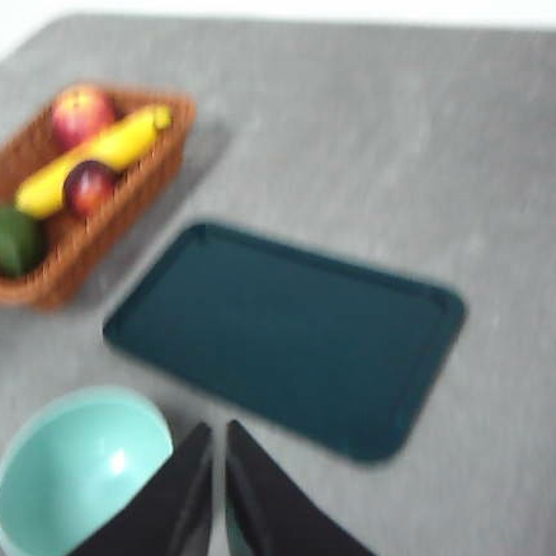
Query: In the sentence 'the dull dark-green rounded avocado is ___ than the dark green tray located at [328, 345]', which word makes the sentence true, bigger or smaller?
Result: smaller
Query: At the same range, which of the red apple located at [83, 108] or the dark green tray located at [328, 345] would return more points to a depth camera?
Result: the dark green tray
